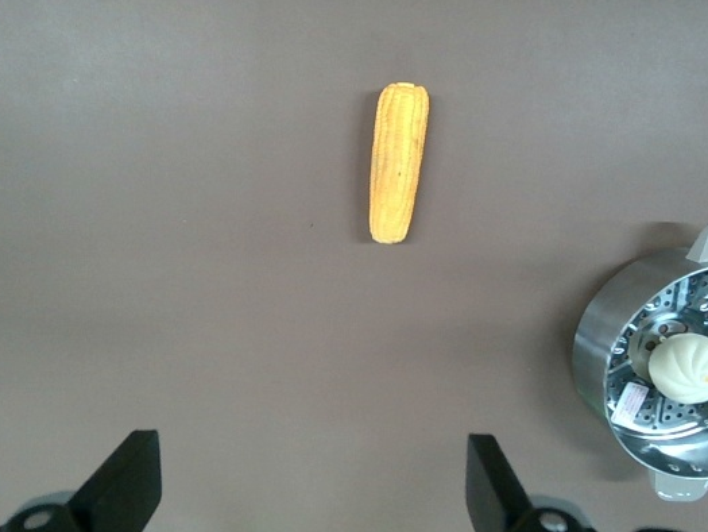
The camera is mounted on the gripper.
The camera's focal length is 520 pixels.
Please estimate how far pixel <64, 315> lies from the perforated steel steamer basket at <599, 350>.
about 22.9 inches
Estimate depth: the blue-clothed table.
no blue-clothed table in this image
Locate a white bun with one point.
<688, 367>
Need depth of pixel <144, 335> from the camera.
about 23.0 inches
So how far is the yellow-orange corn at <399, 161> from pixel <62, 73>?
about 13.7 inches
